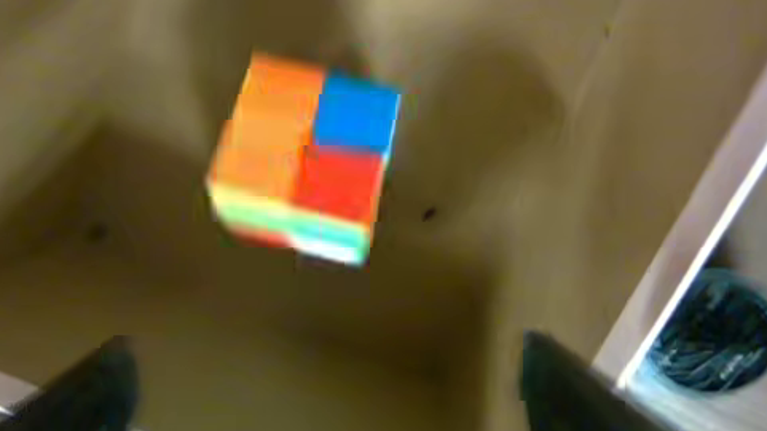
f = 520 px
What tool-frame translation puts the tip on the multicoloured cube located at 306,139? -> left: 0.3 cm, up: 1.2 cm, forward: 8.6 cm
